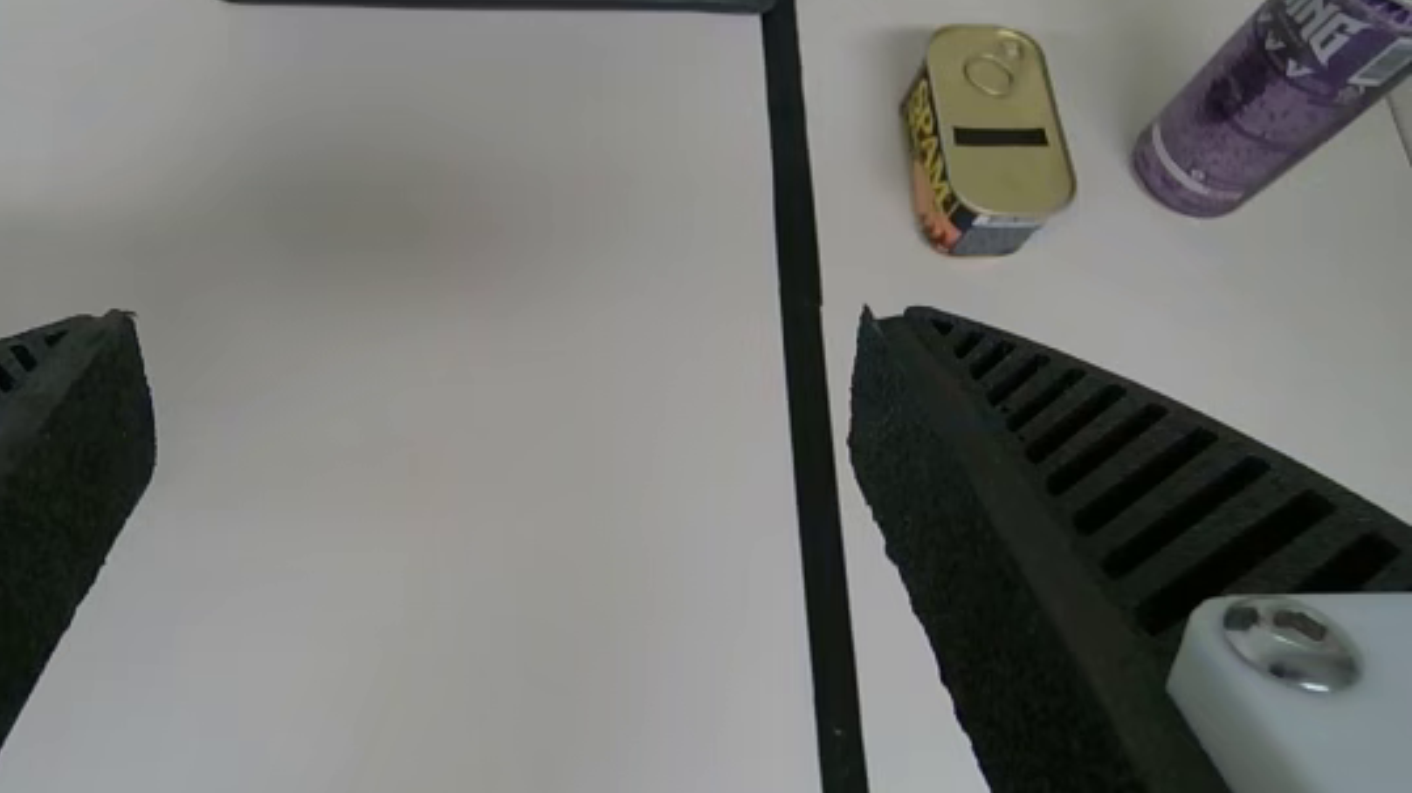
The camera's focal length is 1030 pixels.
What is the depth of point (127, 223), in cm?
48.3
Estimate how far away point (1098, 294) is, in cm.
47.5
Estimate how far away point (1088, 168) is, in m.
0.50
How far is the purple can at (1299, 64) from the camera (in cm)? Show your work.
Physical size ≈ 5.6 cm
Edges: (1253, 18), (1353, 118)
Size in the image = sqrt((1353 - 1253)^2 + (118 - 18)^2) = 141 px
Distance = focal length * physical size / size in the image = 1030 * 5.6 / 141 = 40.9 cm
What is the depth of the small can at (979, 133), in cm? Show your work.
Physical size ≈ 11.0 cm
Edges: (953, 26), (1009, 252)
Size in the image = sqrt((1009 - 953)^2 + (252 - 26)^2) = 233 px
Distance = focal length * physical size / size in the image = 1030 * 11.0 / 233 = 48.6 cm
